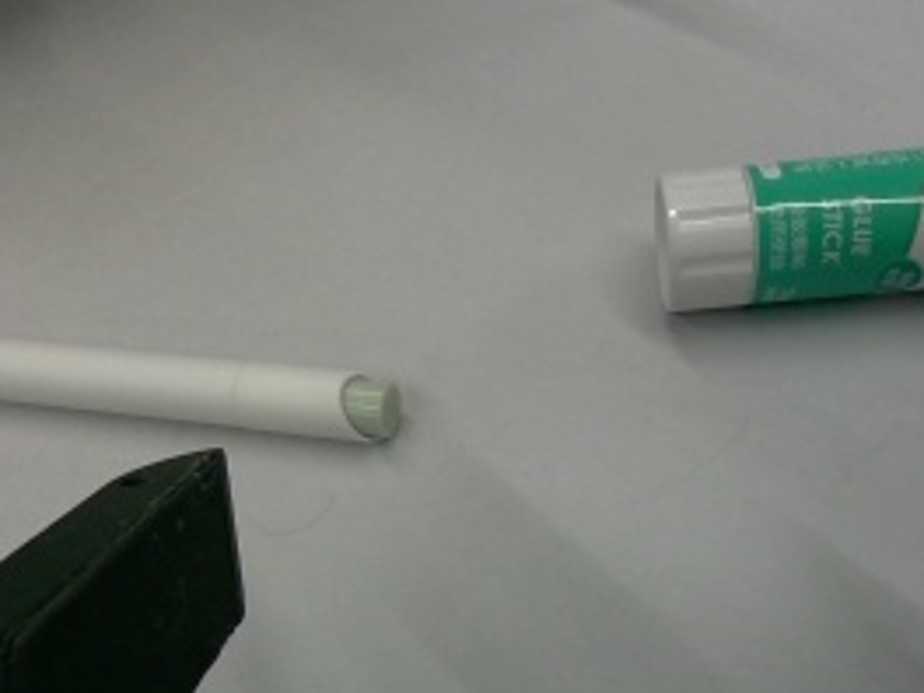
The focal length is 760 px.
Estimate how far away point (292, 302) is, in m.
0.16
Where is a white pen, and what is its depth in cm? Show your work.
Location: (96, 383)
Endpoints: (95, 409), (101, 350)
Size in pixels = √((101 - 95)² + (409 - 350)²) = 59 px
True size ≈ 1.1 cm
Distance from the camera = focal length · true size / size in pixels = 760 · 1.1 / 59 = 14.2 cm
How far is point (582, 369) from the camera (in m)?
0.14
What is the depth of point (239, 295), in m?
0.16
